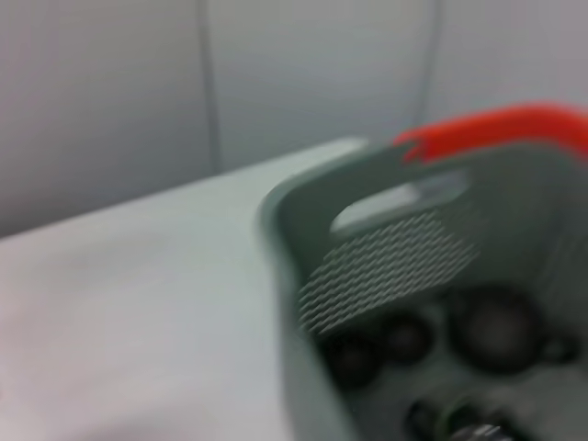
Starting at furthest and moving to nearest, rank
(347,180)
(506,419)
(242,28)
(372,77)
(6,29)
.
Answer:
(372,77) → (242,28) → (6,29) → (506,419) → (347,180)

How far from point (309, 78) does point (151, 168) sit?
23.6cm

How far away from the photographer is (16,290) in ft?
1.744

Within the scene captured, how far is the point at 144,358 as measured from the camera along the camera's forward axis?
1.556ft

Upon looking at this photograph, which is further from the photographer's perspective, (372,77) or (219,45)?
(372,77)

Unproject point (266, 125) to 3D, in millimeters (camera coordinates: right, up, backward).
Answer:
(-44, 133, -750)

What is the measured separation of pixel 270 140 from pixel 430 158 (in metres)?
0.404

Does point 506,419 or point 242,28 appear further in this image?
point 242,28

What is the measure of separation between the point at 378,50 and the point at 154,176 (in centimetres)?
33.7

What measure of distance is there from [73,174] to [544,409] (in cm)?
56.8

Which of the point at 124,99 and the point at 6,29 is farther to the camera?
the point at 124,99

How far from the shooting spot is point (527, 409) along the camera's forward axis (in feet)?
1.428

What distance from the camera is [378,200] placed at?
60.5cm

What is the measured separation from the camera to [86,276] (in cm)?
54.3

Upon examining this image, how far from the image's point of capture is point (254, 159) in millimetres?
773

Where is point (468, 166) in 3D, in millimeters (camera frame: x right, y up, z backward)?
(126, 43, -418)

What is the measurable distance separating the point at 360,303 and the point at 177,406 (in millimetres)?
168

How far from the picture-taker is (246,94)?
2.318ft

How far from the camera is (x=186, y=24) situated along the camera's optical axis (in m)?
0.619

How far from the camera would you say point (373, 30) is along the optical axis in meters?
0.710

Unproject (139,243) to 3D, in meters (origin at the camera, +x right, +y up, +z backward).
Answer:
(-0.164, -0.020, -0.573)

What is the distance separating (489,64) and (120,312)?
490 mm

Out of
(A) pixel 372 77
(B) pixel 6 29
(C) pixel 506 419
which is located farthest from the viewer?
(A) pixel 372 77
